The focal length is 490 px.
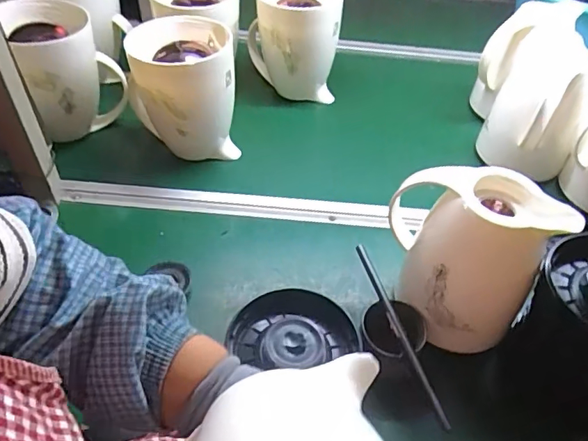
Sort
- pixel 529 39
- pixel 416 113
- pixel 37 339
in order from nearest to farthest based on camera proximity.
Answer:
pixel 37 339 < pixel 529 39 < pixel 416 113

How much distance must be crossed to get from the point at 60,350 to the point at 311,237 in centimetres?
42.1

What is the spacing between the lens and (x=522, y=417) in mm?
573

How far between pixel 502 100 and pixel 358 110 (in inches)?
9.77

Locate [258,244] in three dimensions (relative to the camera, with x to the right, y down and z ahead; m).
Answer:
(-0.050, 0.034, 0.700)

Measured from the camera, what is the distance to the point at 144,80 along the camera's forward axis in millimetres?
684

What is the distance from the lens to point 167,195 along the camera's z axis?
28.81 inches

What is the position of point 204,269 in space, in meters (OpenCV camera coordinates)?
(-0.118, 0.066, 0.667)

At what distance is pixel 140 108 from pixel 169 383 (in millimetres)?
529

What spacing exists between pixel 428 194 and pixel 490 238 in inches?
7.65

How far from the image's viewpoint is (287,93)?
3.025 ft

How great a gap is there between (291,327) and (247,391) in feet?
0.730

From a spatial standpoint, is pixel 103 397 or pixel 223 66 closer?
pixel 103 397

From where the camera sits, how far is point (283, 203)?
0.740 metres

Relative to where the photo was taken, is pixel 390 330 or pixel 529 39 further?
pixel 529 39

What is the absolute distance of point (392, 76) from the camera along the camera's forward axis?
0.964 m

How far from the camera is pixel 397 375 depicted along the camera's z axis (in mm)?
558

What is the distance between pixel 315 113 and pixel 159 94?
299mm

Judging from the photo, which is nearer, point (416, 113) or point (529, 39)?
point (529, 39)

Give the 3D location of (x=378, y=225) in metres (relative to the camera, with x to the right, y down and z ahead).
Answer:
(0.126, 0.007, 0.728)

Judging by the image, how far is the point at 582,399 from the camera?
0.554 meters

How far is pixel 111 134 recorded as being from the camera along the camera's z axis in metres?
0.817

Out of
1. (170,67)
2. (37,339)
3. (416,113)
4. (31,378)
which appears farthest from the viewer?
(416,113)
